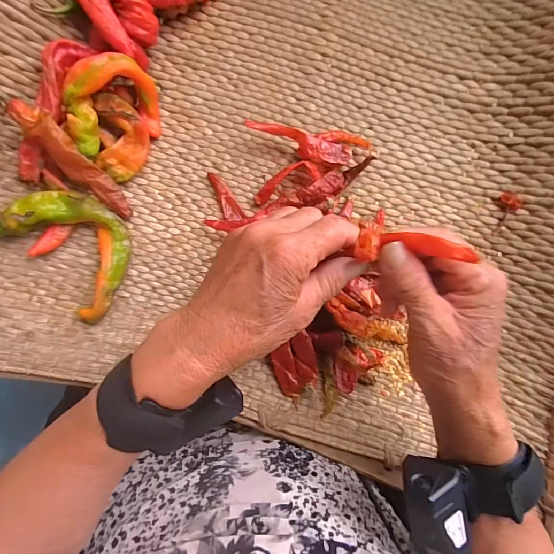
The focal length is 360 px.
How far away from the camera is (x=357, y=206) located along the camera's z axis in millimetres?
353

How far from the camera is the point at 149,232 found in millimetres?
335

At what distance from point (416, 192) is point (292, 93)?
0.158 m

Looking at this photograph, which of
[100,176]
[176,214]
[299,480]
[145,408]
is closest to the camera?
[145,408]

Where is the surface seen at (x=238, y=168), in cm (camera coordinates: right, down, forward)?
(-3.7, -10.5, 34.9)

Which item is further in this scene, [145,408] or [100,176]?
[100,176]

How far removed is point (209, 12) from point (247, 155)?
15.4 cm

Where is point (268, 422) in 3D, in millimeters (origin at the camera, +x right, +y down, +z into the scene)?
(-8, 124, 308)

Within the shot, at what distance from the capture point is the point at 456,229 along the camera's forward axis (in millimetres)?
361

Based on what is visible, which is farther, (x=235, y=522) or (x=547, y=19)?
(x=547, y=19)

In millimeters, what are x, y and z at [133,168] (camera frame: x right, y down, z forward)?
(-131, -99, 330)

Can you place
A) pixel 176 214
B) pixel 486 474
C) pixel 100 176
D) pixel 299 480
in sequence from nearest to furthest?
1. pixel 486 474
2. pixel 299 480
3. pixel 100 176
4. pixel 176 214

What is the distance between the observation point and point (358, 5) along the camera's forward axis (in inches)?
14.58

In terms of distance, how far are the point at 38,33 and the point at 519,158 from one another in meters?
0.458

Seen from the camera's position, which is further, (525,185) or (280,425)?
(525,185)

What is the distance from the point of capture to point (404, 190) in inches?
14.23

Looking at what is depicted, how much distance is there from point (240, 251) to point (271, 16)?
0.292 metres

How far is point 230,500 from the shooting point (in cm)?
26.1

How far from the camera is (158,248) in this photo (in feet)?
1.098

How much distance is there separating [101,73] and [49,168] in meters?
0.091

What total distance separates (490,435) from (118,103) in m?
0.375

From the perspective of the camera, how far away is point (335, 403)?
1.052 ft

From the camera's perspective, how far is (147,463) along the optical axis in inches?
12.44
